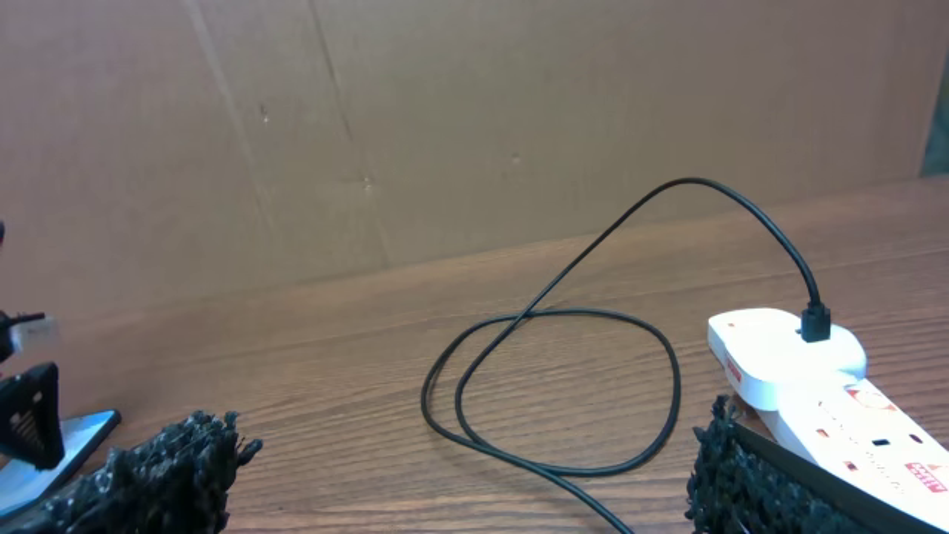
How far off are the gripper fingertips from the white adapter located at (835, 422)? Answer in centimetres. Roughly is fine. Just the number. 28
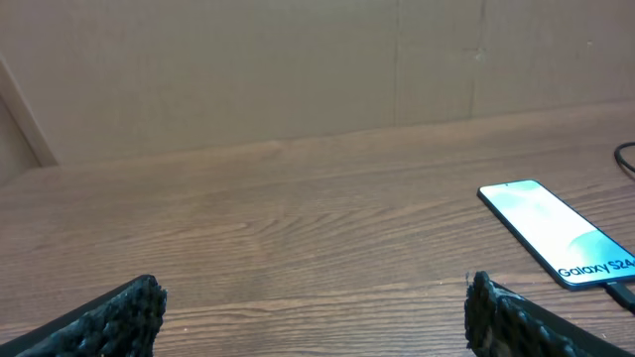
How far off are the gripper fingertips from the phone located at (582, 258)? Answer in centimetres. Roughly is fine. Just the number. 31
